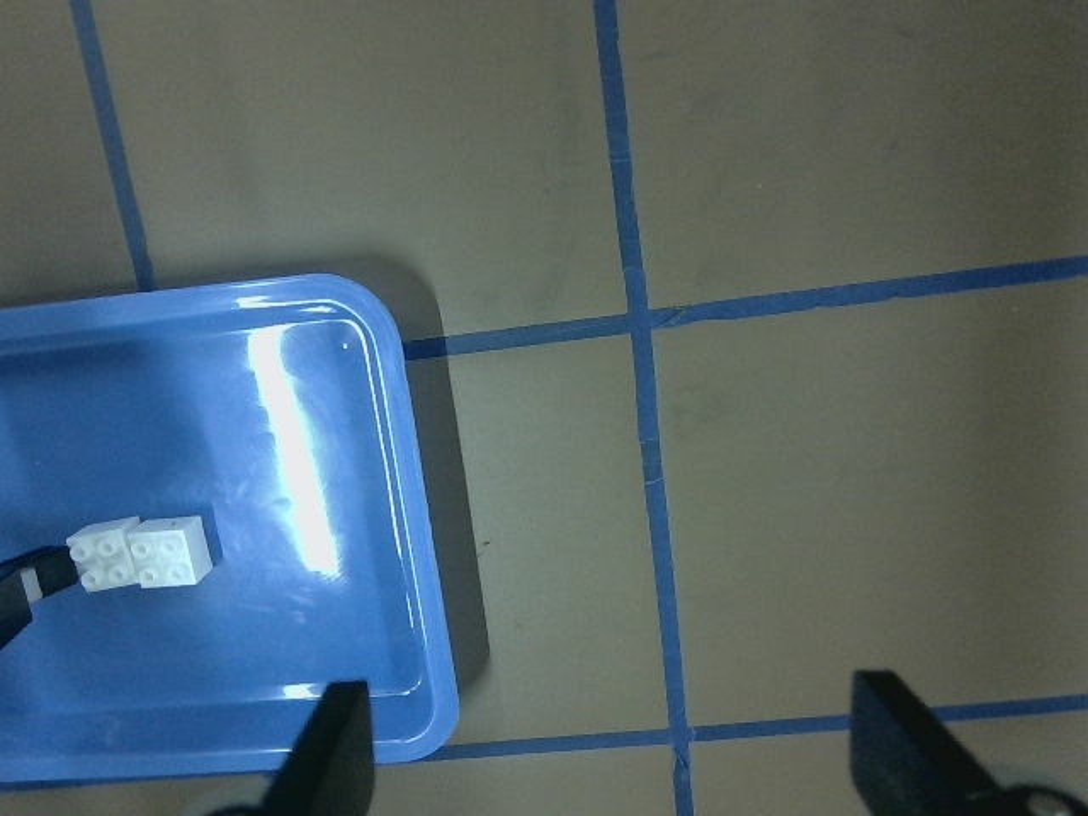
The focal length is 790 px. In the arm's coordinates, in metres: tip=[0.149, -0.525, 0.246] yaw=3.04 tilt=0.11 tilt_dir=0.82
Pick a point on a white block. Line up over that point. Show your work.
White block: pixel (167, 548)
Where the gripper would land: (603, 424)
Gap right in the picture ~ -0.229 m
Gap up in the picture ~ -0.060 m
Picture right, in the arm's axes = (cos(yaw), sin(yaw)) = (cos(3.04), sin(3.04)) = (-0.995, 0.101)
Picture up, in the arm's axes = (-sin(yaw), cos(yaw)) = (-0.101, -0.995)
Move = gap right * picture right + gap up * picture up = -0.229 * (-0.995, 0.101) + (-0.060) * (-0.101, -0.995) = (0.234, 0.037) m
Goal = tip + move = (0.149, -0.525) + (0.234, 0.037) = (0.383, -0.488) m
Length of the move = sqrt(0.234**2 + 0.037**2) = 0.237 m
Lined up before moving (within 0.02 m)? 0.237 >= 0.02, so no
